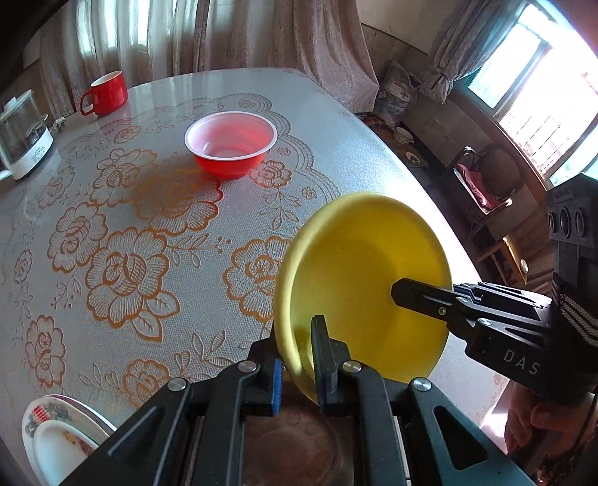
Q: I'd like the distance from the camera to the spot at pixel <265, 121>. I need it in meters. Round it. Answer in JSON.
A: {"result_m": 0.27}
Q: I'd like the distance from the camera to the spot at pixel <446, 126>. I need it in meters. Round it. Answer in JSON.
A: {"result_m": 1.58}
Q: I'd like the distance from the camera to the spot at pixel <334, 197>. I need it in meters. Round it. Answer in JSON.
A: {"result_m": 0.30}
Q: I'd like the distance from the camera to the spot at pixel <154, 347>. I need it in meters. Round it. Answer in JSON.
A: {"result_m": 0.17}
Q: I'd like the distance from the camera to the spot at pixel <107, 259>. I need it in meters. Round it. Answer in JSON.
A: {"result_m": 0.19}
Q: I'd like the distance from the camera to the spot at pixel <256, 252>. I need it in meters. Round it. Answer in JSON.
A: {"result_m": 0.24}
